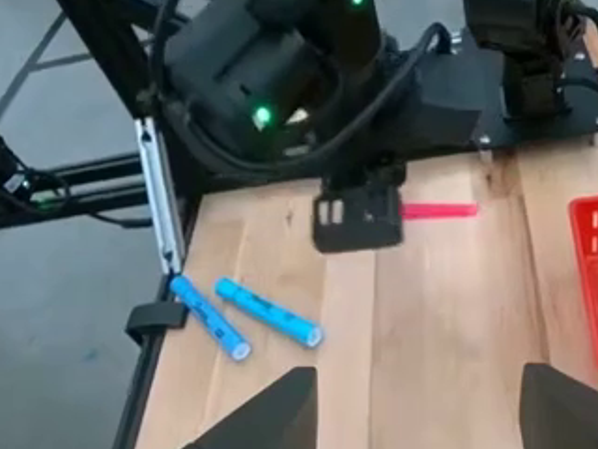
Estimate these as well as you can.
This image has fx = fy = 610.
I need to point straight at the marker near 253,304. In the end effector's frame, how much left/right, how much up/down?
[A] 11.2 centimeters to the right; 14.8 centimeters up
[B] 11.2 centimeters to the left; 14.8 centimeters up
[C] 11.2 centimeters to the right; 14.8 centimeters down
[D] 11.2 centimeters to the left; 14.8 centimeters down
D
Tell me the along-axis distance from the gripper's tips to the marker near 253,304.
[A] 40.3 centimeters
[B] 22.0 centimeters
A
